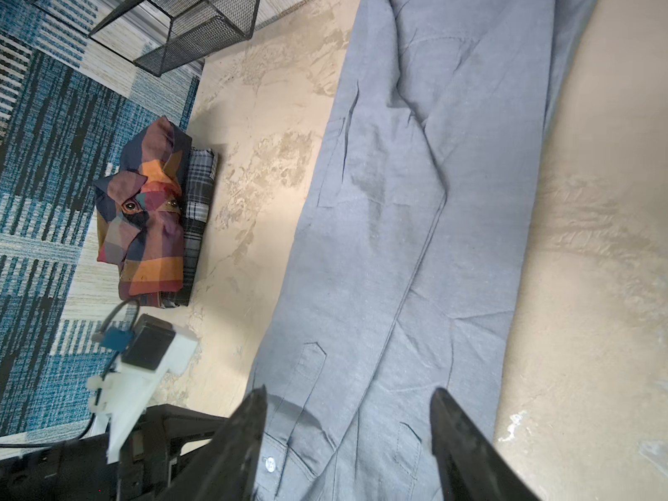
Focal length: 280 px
- How far away does the plaid long sleeve shirt at (x=146, y=217) sit from the point where this was shot? Report lengths in centimeters.
- 49.7 centimetres.
- How far away does the checked grey cloth at (x=201, y=186) sit from the point where this was shot? Report lengths in centimeters.
- 50.6 centimetres.
- How far away does pixel (x=319, y=230) sit from the point where this was shot? Report lengths in centimeters.
- 35.6 centimetres.
